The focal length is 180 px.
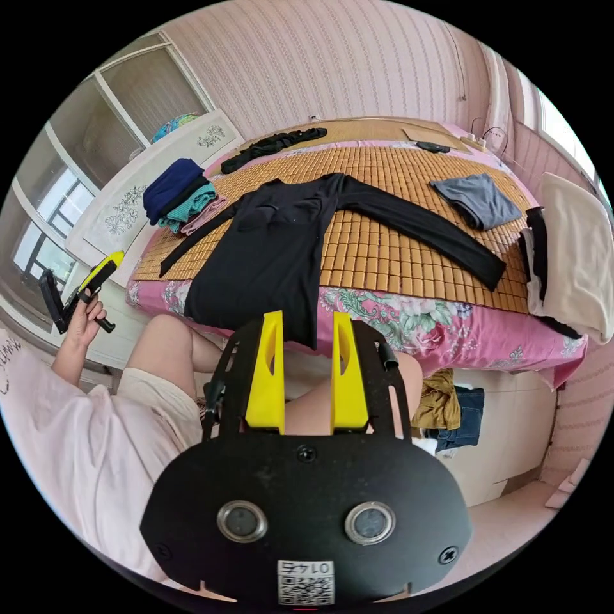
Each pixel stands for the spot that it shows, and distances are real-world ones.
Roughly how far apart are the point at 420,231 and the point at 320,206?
13.56 inches

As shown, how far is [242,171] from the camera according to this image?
1.02 meters

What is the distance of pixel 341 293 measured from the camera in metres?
0.43

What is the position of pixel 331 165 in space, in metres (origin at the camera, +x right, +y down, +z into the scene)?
(0.133, -0.729, 0.711)

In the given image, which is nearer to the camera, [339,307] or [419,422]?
[339,307]

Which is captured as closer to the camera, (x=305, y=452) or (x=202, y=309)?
(x=305, y=452)

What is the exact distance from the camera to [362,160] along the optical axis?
26.29 inches

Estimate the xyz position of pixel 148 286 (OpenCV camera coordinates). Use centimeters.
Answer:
(-89.1, -14.3, 78.0)

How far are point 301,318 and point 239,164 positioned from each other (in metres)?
1.45

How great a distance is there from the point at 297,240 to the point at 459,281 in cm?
47.8

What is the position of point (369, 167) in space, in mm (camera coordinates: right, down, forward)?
(297, -659, 627)

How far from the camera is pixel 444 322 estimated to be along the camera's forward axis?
33.7 cm

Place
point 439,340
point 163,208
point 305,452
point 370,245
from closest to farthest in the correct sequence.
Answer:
point 305,452, point 439,340, point 370,245, point 163,208

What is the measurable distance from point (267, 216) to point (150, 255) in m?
0.99

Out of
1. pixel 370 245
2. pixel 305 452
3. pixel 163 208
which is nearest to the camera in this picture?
pixel 305 452

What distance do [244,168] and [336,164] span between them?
2.553 feet

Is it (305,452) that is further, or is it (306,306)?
(306,306)

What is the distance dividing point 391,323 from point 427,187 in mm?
583

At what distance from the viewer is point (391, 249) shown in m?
0.44

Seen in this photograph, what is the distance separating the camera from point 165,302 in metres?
0.67

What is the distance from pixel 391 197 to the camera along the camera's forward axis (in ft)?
1.66

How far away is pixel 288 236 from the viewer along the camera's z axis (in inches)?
21.67

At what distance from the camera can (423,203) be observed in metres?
0.47
